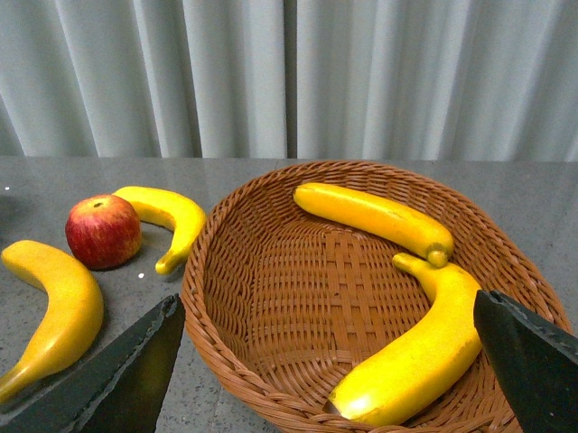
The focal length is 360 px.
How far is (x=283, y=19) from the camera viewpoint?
53.0 cm

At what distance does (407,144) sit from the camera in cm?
65.7

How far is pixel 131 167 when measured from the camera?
24.27 inches

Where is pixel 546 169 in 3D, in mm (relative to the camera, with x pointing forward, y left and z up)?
(603, -435, 88)

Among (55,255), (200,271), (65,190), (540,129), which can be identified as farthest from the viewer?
(540,129)

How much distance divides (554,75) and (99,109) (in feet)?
2.461

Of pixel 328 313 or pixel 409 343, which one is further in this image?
pixel 328 313

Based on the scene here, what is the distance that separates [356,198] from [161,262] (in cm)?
20.9

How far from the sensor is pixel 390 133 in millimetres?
642

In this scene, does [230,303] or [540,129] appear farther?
[540,129]

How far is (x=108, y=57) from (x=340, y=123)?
0.396 m

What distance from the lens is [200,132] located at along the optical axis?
2.105 ft

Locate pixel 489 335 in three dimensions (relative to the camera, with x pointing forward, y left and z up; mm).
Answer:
(93, -52, -30)

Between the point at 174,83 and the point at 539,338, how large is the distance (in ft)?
2.079

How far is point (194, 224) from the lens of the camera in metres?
0.378

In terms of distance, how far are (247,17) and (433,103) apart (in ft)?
1.088

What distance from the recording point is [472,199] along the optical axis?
50.3cm

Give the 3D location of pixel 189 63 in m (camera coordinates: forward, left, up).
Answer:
(0.591, 0.166, 0.261)

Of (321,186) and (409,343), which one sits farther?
(321,186)

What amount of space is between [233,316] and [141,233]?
0.171 m

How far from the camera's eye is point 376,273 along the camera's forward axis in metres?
0.342

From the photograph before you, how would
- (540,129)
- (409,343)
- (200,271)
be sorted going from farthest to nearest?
(540,129), (200,271), (409,343)

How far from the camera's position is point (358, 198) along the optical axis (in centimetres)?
38.7
